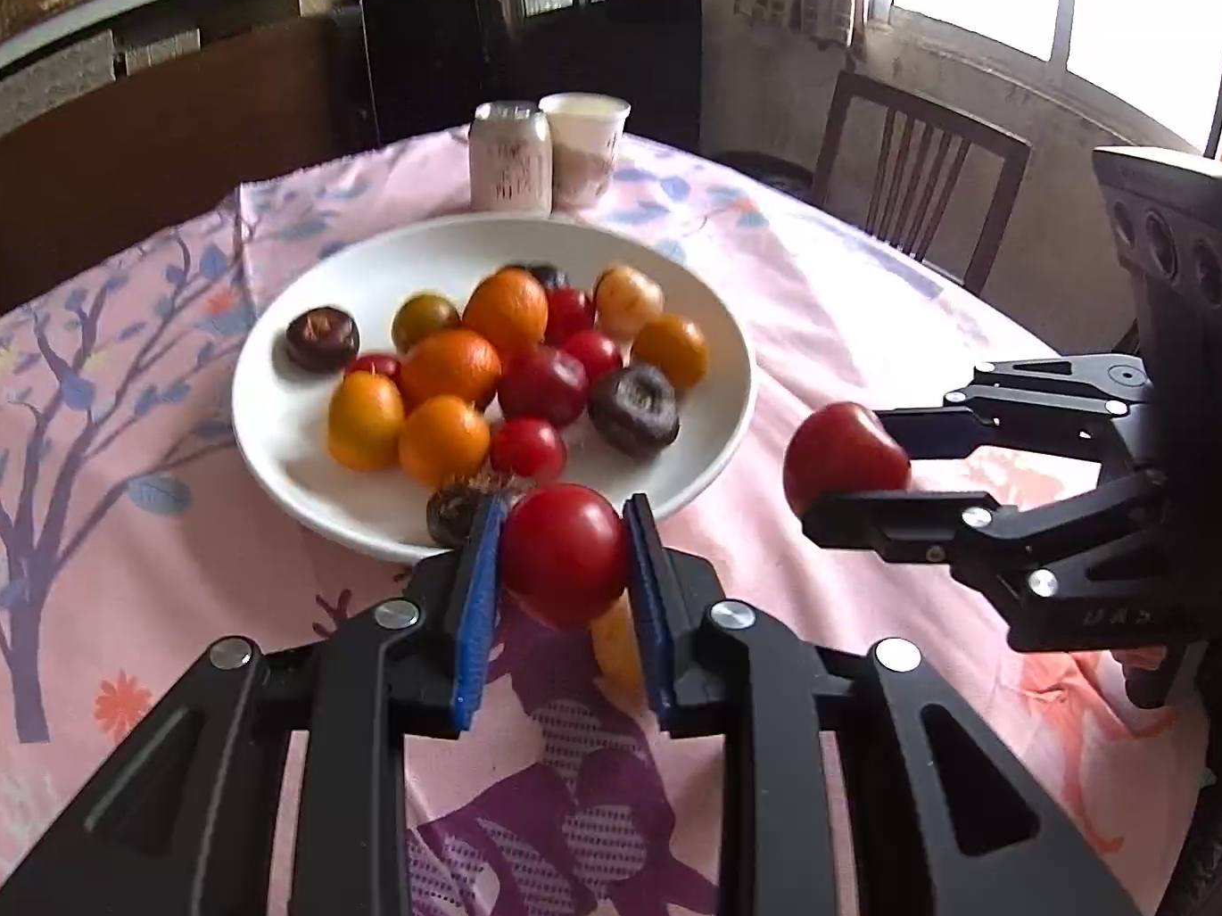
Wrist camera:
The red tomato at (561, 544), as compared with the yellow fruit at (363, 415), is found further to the right in the image.
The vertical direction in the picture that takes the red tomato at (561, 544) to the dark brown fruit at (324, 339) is up.
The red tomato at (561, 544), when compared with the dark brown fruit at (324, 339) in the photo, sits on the right.
